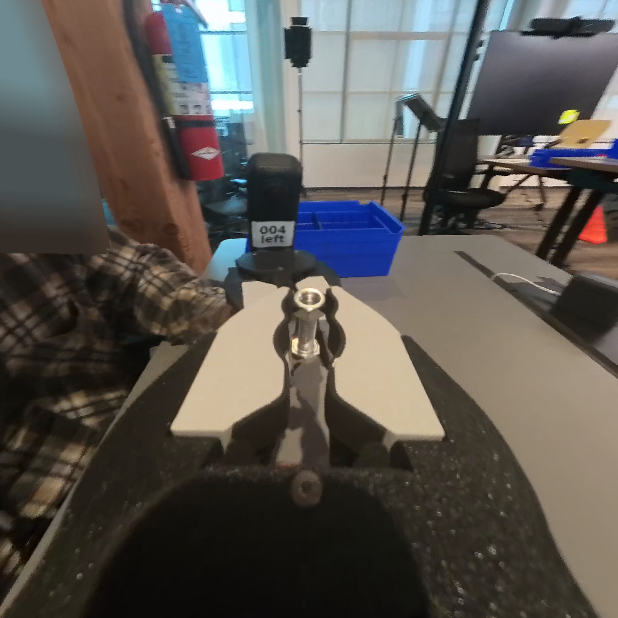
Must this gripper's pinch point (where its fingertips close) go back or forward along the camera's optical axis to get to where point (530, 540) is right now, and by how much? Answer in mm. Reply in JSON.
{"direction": "back", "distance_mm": 97}

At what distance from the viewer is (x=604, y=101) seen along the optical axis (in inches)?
173.01

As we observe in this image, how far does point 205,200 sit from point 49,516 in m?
2.514

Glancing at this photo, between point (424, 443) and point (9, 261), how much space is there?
34.5 cm

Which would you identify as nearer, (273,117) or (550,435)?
(550,435)

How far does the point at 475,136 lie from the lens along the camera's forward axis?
236.1 cm

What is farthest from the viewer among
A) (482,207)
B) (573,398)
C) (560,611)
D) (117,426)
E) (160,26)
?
(482,207)

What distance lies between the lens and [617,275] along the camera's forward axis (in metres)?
2.142

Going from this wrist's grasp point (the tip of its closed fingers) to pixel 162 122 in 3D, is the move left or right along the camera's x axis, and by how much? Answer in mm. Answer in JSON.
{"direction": "left", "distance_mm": 335}

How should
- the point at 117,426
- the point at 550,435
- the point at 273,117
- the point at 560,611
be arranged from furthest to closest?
the point at 273,117
the point at 550,435
the point at 117,426
the point at 560,611

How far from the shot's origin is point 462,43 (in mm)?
3927

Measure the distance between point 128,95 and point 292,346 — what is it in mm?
702

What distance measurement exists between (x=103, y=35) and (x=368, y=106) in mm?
4902

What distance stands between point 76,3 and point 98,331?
0.613 metres

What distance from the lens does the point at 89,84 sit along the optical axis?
527 mm

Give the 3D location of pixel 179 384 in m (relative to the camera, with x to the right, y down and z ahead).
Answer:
(-0.037, 0.022, 0.074)

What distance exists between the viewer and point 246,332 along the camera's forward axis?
9.5 cm

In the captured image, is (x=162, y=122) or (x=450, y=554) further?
(x=162, y=122)

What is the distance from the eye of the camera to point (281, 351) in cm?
10.0

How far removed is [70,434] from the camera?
0.250 m

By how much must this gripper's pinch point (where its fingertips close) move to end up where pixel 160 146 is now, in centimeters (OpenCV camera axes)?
(-34.8, -37.0, 46.3)

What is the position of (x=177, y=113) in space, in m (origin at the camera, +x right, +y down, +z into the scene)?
(-0.295, -0.438, 0.581)

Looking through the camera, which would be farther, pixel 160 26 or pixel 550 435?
pixel 160 26

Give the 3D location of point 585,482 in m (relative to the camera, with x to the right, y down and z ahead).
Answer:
(0.238, 0.149, 0.223)

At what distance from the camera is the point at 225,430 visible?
0.205 feet

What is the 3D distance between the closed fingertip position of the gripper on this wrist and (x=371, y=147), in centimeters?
528.5

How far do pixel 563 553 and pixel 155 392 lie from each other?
0.295 m
